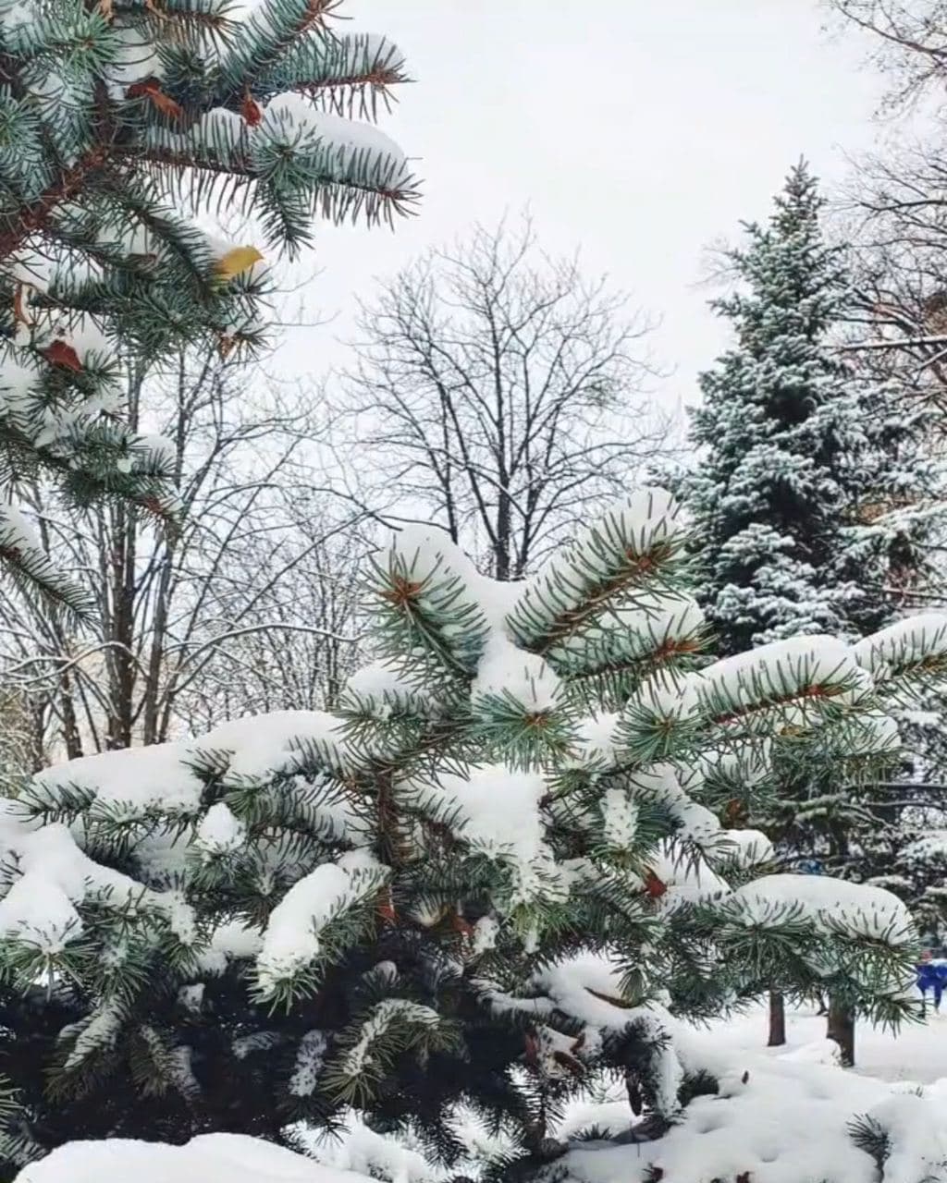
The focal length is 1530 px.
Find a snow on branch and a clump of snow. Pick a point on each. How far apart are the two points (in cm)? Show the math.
Snow on branch: at (601, 570), depth ≈ 144.4 cm
Clump of snow: at (828, 905), depth ≈ 159.3 cm
Difference across the image ≈ 42.6 cm
Depth difference = 159.3 − 144.4 = 14.9 cm
Distance = √(difference across the image² + depth difference²) = √(42.6² + 14.9²) = 45.1 cm
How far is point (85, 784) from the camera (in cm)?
161.1
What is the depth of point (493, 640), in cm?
147.4
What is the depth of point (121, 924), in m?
1.568
